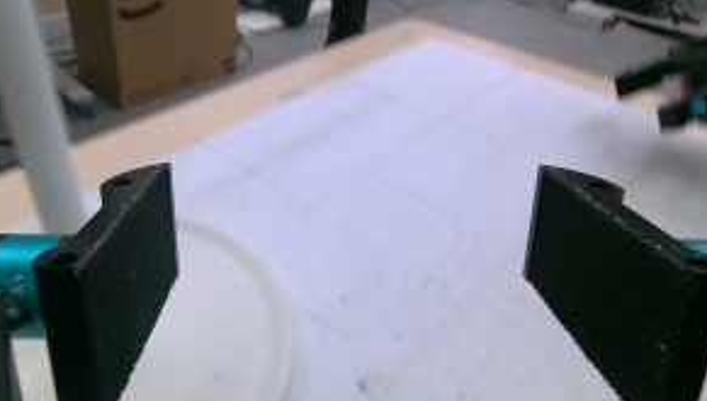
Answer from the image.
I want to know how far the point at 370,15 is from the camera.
2.74 meters
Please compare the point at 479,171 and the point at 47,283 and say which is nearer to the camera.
the point at 47,283
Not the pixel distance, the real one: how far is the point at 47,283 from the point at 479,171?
0.43 meters
